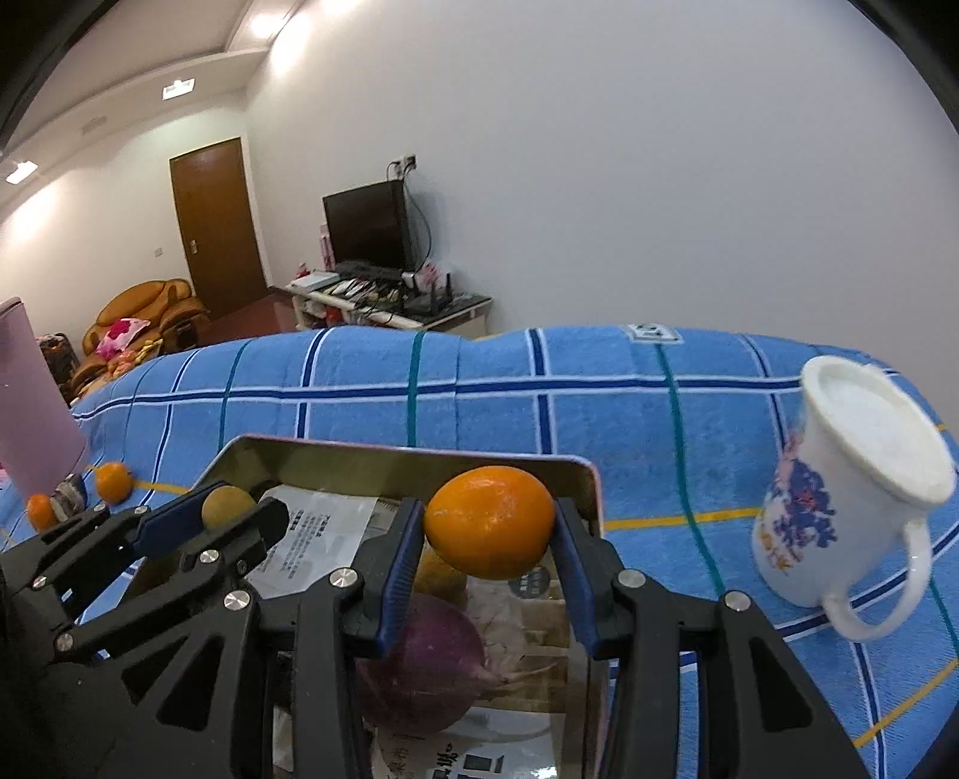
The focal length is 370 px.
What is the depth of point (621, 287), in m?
1.096
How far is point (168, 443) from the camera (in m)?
0.227
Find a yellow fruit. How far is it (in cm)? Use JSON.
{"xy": [225, 504], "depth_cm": 11.8}
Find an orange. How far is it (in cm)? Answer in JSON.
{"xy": [487, 520], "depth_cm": 9.6}
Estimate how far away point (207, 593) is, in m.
0.075
